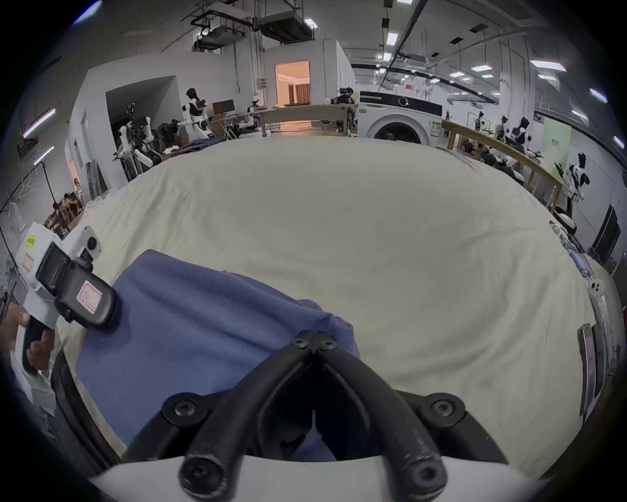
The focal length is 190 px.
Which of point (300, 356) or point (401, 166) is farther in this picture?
point (401, 166)

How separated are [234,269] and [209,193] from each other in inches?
9.15

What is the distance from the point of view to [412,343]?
0.379 ft

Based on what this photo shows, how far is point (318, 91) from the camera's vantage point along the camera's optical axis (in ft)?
14.056

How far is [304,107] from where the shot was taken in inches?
43.80

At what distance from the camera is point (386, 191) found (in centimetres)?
28.9

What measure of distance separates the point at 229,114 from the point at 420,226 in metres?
5.864

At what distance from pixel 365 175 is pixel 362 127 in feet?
3.334

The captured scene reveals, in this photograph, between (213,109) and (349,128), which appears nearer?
(349,128)

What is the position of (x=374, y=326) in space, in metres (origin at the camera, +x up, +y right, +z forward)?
(-0.057, 0.046, 0.129)

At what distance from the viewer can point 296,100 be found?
474.5cm

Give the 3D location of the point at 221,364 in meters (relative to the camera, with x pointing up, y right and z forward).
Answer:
(-0.110, -0.089, 0.145)

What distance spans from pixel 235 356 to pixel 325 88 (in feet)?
21.168

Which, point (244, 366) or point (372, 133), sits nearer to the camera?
point (244, 366)

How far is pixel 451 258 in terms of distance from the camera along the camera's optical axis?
174 mm

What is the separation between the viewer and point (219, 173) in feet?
1.351

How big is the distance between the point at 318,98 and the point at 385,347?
21.191 ft

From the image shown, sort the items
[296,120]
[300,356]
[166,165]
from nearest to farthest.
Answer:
[300,356], [166,165], [296,120]

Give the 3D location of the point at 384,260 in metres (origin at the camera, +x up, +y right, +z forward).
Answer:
(-0.010, 0.071, 0.176)

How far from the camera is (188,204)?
29.6 cm

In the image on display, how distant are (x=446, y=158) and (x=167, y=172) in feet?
3.455

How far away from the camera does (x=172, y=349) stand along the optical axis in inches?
5.78

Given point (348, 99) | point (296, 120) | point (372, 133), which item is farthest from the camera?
point (348, 99)
